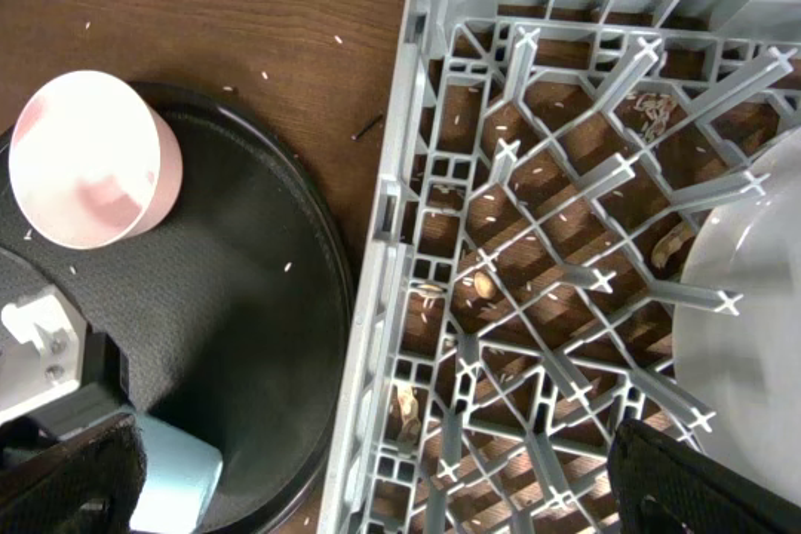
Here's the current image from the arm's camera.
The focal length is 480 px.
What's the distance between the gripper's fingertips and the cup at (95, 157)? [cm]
35.9 cm

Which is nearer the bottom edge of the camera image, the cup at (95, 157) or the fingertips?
the fingertips

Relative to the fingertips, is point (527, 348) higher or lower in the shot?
higher

